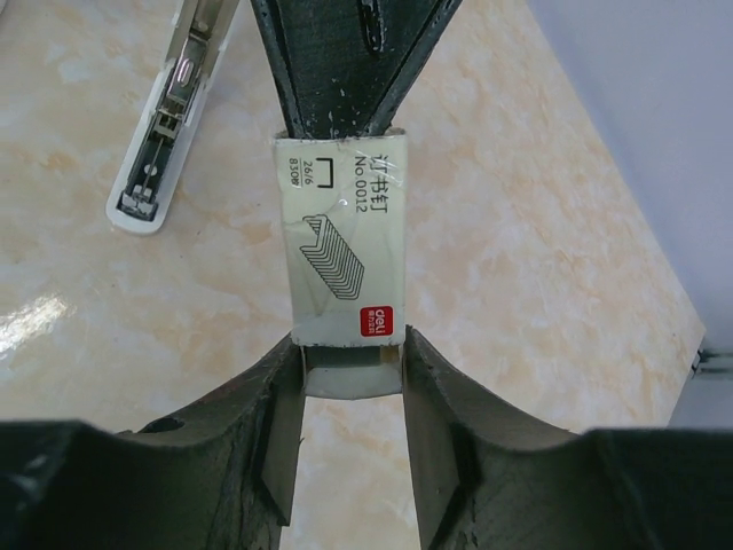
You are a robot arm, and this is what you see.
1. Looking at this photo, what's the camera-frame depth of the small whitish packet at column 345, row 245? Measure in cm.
About 11.2 cm.
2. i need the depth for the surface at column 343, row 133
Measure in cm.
About 10.5 cm.
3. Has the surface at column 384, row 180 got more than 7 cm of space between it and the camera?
Yes.
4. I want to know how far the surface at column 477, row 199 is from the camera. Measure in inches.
About 15.7 in.
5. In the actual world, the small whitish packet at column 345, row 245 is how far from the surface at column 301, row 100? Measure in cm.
About 3.5 cm.
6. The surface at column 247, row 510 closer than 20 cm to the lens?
Yes.
